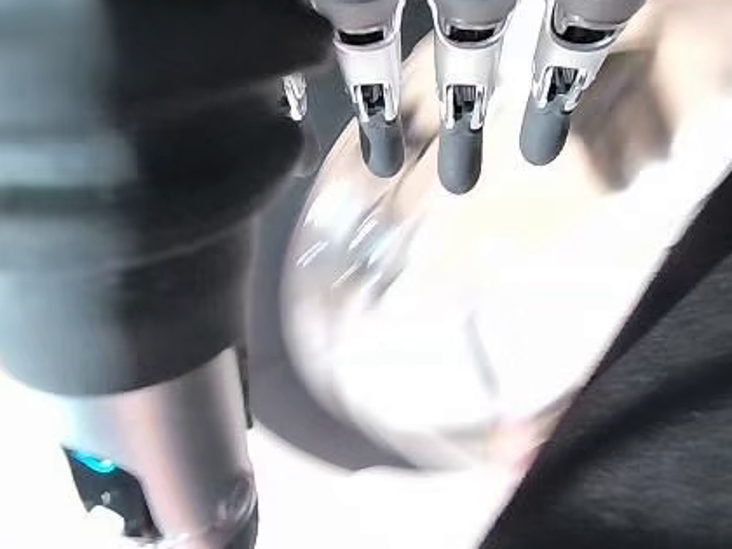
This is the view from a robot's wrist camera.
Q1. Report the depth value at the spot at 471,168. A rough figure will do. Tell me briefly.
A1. Maybe 18 cm.

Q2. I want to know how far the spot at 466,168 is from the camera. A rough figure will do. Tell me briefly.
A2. The spot at 466,168 sits about 18 cm away.

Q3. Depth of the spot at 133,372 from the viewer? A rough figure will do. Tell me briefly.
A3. The depth is 7 cm.

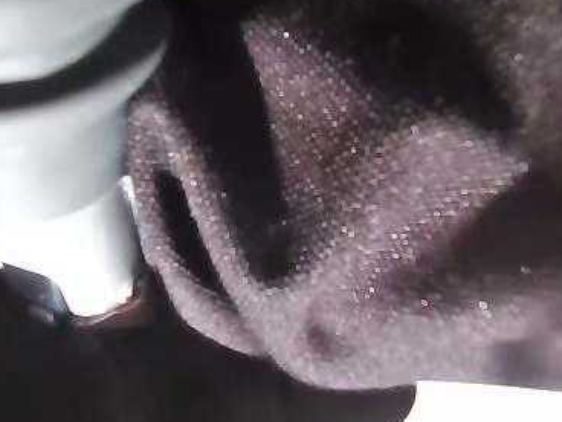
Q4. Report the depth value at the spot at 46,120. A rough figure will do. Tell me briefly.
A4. Maybe 7 cm.

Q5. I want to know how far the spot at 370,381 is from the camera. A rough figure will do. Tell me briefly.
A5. The spot at 370,381 sits about 8 cm away.

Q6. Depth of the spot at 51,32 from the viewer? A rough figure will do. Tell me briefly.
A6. The depth is 6 cm.

